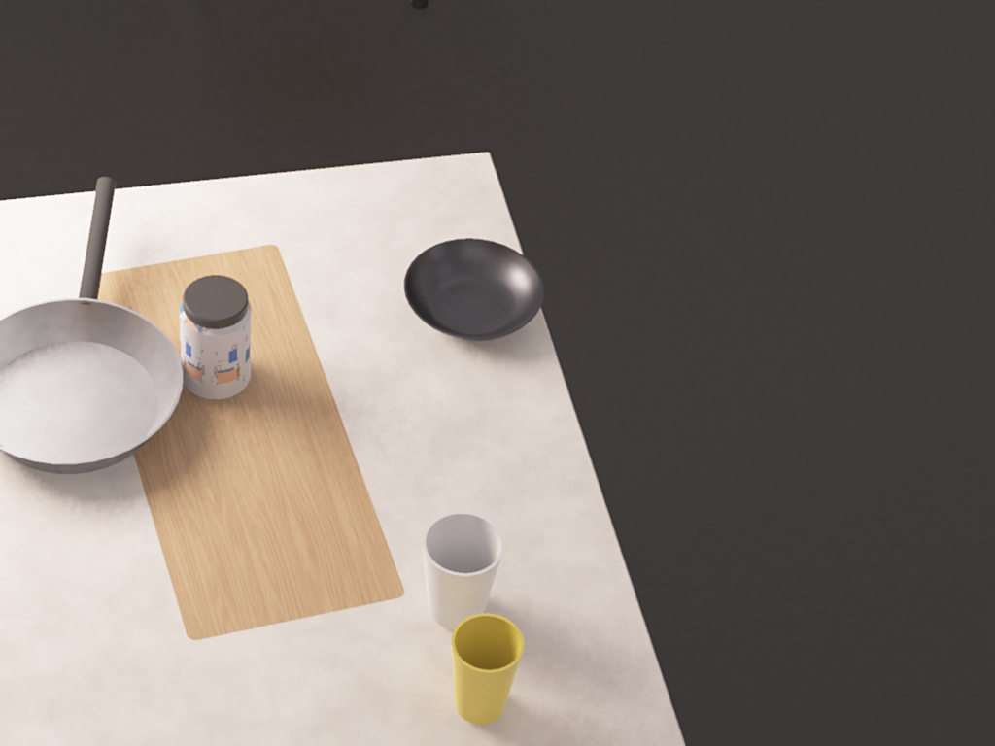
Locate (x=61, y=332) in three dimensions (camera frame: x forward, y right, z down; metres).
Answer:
(2.822, -0.482, -0.045)

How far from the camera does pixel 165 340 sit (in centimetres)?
278.5

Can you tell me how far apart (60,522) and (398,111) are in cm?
164.2

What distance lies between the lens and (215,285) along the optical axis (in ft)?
8.96

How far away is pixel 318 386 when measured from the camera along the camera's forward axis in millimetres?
2816

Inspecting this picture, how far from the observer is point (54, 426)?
2.74 m

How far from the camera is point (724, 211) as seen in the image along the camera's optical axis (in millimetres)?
4068

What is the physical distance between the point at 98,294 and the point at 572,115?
1513 millimetres

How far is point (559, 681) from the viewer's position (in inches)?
101.34

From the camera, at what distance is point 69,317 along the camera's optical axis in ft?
9.25

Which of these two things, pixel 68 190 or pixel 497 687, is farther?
pixel 68 190

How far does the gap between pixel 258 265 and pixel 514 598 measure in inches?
21.54

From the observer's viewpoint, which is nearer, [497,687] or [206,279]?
[497,687]

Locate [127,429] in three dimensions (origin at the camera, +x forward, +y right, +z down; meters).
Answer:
(2.747, -0.398, 0.061)

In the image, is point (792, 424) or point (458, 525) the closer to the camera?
point (458, 525)

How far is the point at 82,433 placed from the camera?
8.984 feet

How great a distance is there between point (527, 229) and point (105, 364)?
4.289 ft

